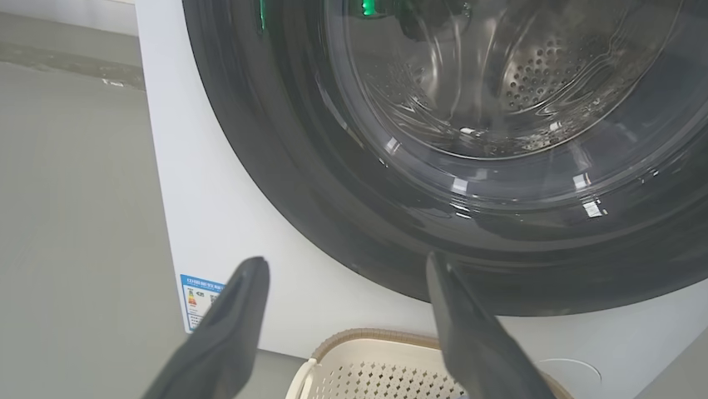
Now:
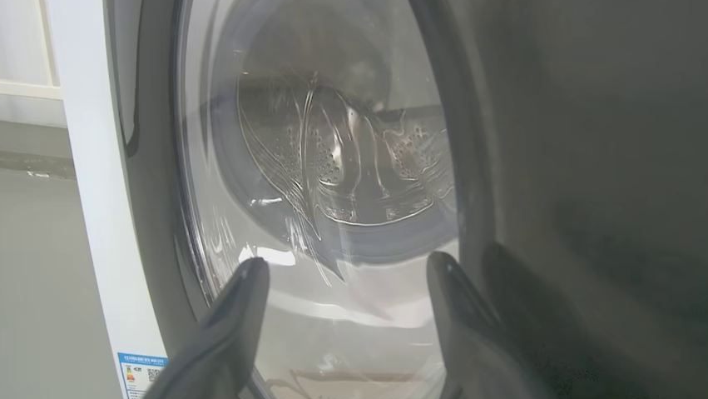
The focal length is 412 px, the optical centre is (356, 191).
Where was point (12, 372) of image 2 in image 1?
[78, 278]
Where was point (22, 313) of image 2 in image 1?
[90, 220]
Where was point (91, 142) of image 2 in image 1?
[158, 26]
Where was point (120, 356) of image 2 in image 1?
[183, 278]
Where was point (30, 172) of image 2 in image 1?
[106, 80]
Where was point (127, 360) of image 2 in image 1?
[190, 283]
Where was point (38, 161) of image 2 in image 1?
[113, 68]
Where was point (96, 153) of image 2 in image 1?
[165, 42]
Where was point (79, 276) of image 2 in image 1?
[147, 189]
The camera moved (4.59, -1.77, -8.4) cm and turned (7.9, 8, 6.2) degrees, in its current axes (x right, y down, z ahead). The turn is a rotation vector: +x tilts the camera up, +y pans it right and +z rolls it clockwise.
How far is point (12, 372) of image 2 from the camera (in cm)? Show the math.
Match in image 1: (78, 278)
Lens distortion: too large to triangulate
Depth: about 60.7 cm
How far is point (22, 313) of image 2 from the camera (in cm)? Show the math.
Match in image 1: (90, 220)
Lens distortion: too large to triangulate
Depth: about 71.0 cm
